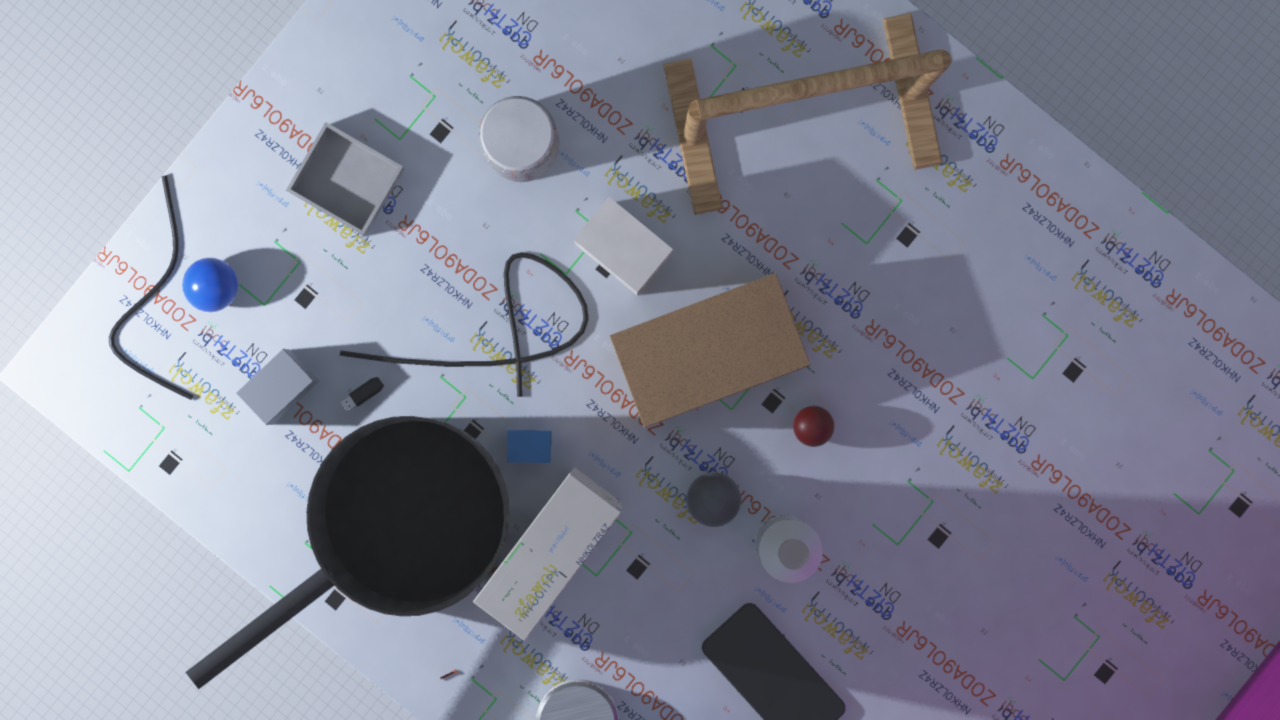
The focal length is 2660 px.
Prompt: Kindly provide the distance between the jar at pixel 519,138 and the box at pixel 549,554.
Response: 42 cm.

Prompt: distance from camera to the spot at pixel 24,323?
Response: 350 cm.

Prompt: Please compute the straight-line distance between the pot at pixel 391,527 and the spot at pixel 31,286.
Response: 96 cm.

Prompt: Estimate, in the real 3D scene, the distance from the bottle at pixel 788,548 to the spot at pixel 813,190.
Response: 40 cm.

Prompt: How far into the scene is the pot at pixel 391,527, counting from the camera?
Response: 276 cm.

Prompt: The spot at pixel 301,631 and the bottle at pixel 788,548: which of them is farther from the lens?
Response: The spot at pixel 301,631.

Prompt: More than 600 cm between the camera and the jar at pixel 519,138?
Response: Nope.

